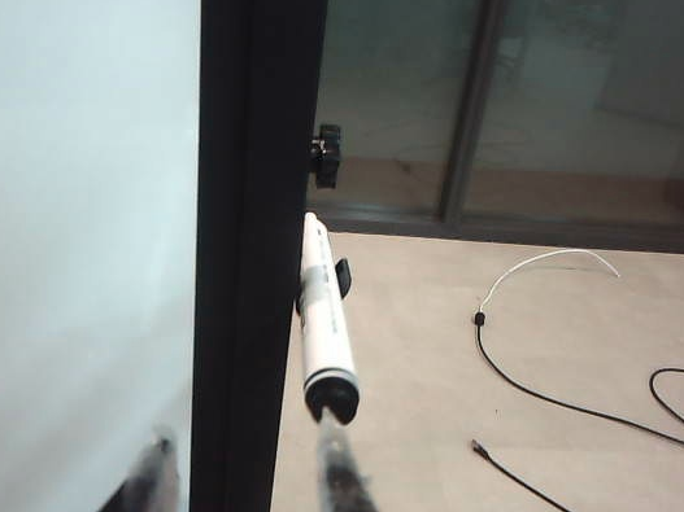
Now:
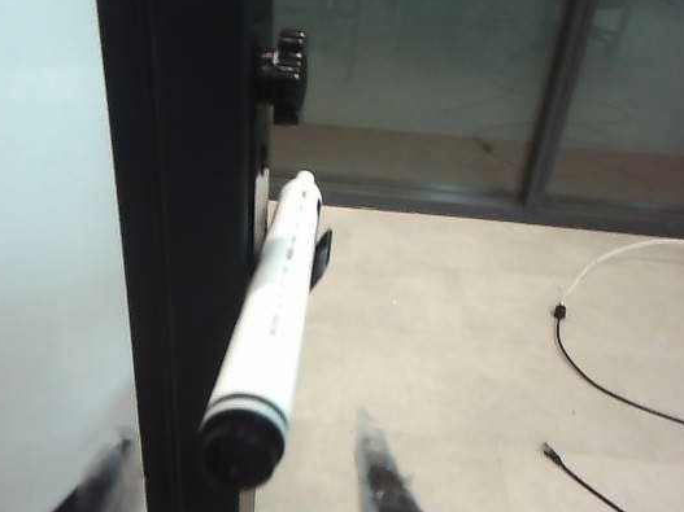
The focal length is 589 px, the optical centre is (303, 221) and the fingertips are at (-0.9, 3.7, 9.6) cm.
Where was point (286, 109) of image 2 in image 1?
[326, 178]
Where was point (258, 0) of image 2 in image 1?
[313, 107]
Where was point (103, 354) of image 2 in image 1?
[166, 364]
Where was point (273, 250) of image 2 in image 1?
[313, 276]
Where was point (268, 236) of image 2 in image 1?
[304, 265]
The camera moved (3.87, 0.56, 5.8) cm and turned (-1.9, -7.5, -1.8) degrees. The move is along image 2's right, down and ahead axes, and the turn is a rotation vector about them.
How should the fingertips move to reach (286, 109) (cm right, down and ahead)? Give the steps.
Same point in image 1: (326, 178)
Lens distortion: small
With the camera's turn undone = (326, 178) rotated by (1.9, 7.5, 1.8) degrees = (406, 160)
Disparity in x = 406 - 286 = 120 px
Pixels from centre = 406 - 303 = 103 px
Depth = (focal length * move right - pixels from centre * move ahead) / disparity = (589 * 3.87 - 103 * 5.8) / 120 = (2279.43 - 597.4) / 120 = 1682.03 / 120 = 14.0 cm
Right of the camera = (x - centre x) * depth / focal length = (286 - 303) * 14.0 / 589 = -0.4 cm
Down from the camera = (y - centre y) * depth / focal length = (109 - 221) * 14.0 / 589 = -2.7 cm
From the fingertips = (right, down, depth) - fingertips = (-0.4, -2.7, 14.0) - (-0.9, 3.7, 9.6) = (0.5, -6.4, 4.4) cm
Is that point where the fingertips would close? no
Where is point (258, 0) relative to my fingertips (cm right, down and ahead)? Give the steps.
Same point in image 1: (313, 107)
Lens distortion: small
With the camera's turn undone = (313, 107) rotated by (1.9, 7.5, 1.8) degrees = (395, 87)
Disparity in x = 395 - 258 = 137 px
Pixels from centre = 395 - 303 = 92 px
Depth = (focal length * move right - pixels from centre * move ahead) / disparity = (589 * 3.87 - 92 * 5.8) / 137 = (2279.43 - 533.6) / 137 = 1745.83 / 137 = 12.7 cm
Right of the camera = (x - centre x) * depth / focal length = (258 - 303) * 12.7 / 589 = -1.0 cm
Down from the camera = (y - centre y) * depth / focal length = (0 - 221) * 12.7 / 589 = -4.8 cm
From the fingertips = (right, down, depth) - fingertips = (-1.0, -4.8, 12.7) - (-0.9, 3.7, 9.6) = (-0.1, -8.5, 3.1) cm
Is that point where the fingertips would close? no
